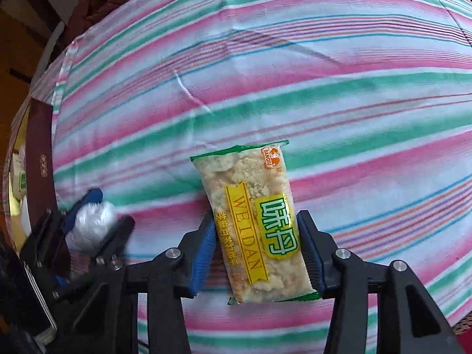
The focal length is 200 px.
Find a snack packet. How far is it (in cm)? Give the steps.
Position in the image: (245, 181)
Opposite edges: (217, 230), (295, 216)
Size in pixels = sqrt((295 - 217)**2 + (230 - 216)**2) = 79 px
Real size ~ 4.6 cm
Depth = focal length * real size / size in pixels = 200 * 4.6 / 79 = 11.6 cm
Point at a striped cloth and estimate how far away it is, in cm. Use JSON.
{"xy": [356, 57], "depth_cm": 14.2}
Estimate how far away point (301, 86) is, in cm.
14.6
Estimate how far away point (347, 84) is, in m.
0.140
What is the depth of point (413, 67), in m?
0.132
